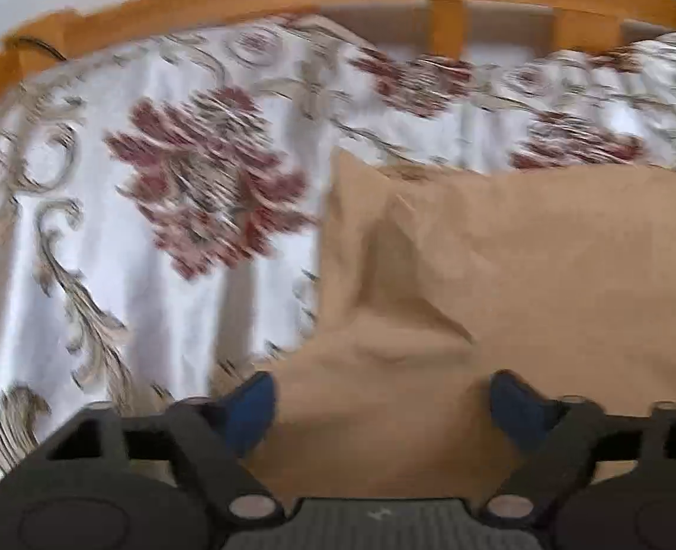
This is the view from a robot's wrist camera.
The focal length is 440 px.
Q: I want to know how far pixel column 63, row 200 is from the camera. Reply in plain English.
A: The range from the camera to pixel column 63, row 200 is 23.7 centimetres.
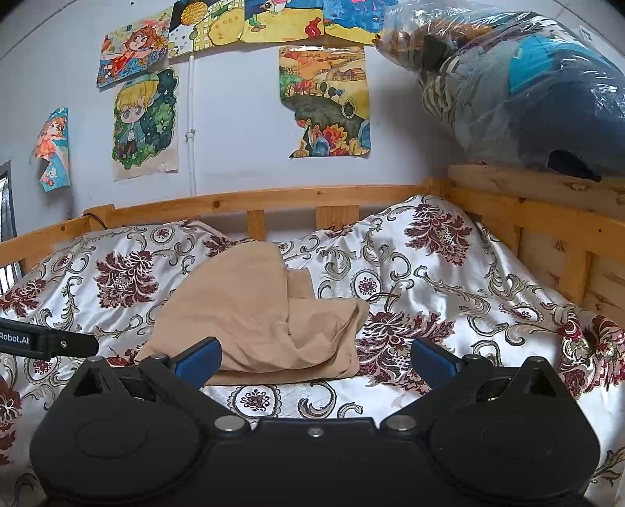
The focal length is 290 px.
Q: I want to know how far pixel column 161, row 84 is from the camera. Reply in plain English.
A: The range from the camera to pixel column 161, row 84 is 75.1 centimetres.
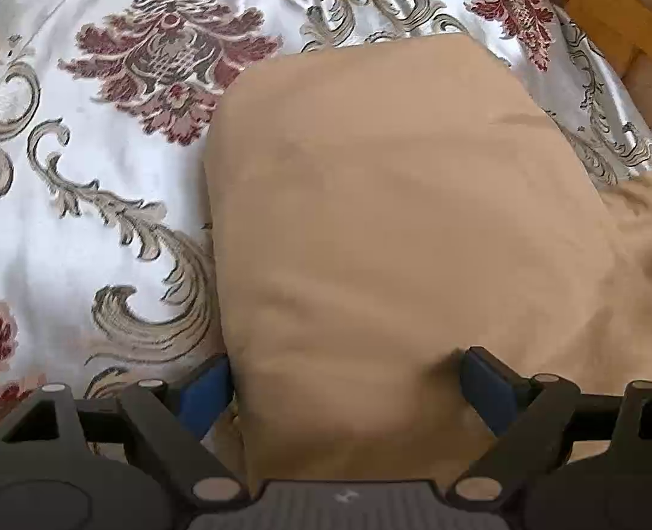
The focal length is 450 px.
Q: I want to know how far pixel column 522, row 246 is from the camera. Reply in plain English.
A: The range from the camera to pixel column 522, row 246 is 16.5 centimetres.
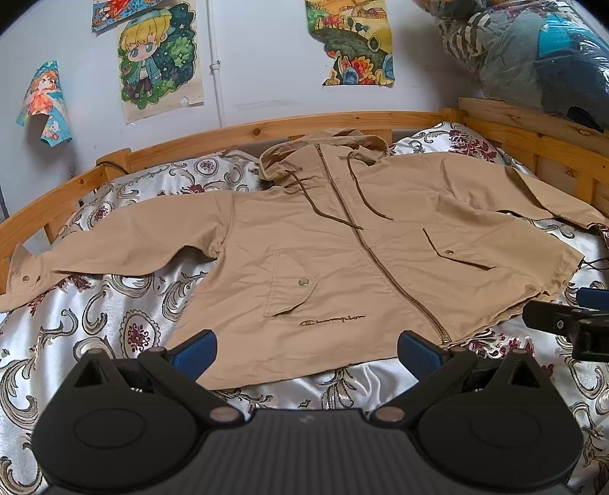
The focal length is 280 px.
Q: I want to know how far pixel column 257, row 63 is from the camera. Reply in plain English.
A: The range from the camera to pixel column 257, row 63 is 71.4 centimetres.
